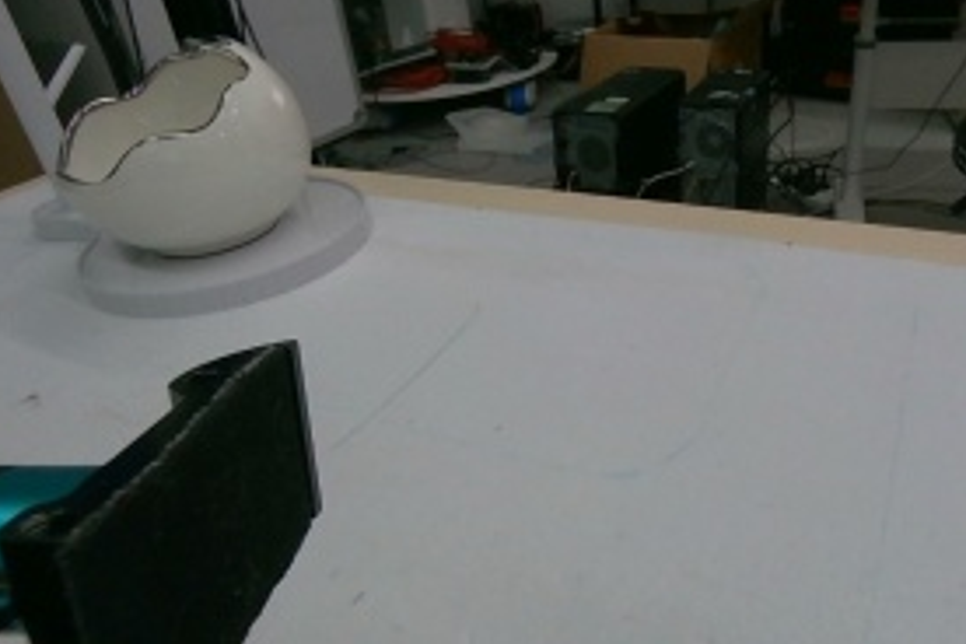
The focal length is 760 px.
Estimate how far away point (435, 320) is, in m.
0.376
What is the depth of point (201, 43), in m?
0.421
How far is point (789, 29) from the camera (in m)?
2.429
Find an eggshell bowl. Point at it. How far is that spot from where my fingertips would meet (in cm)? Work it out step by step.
Where the fingertips would meet: at (651, 383), depth: about 11.2 cm
Eggshell bowl: at (180, 173), depth: about 38.4 cm
Ahead = object depth - fingertip depth = 38.4 - 11.2 = 27.2 cm
Right of the fingertips: about -21.7 cm
Down from the fingertips: about -9.1 cm
Distance = sqrt(ahead^2 + right^2 + down^2) = sqrt(27.2^2 + (-21.7)^2 + (-9.1)^2) = 36.0 cm
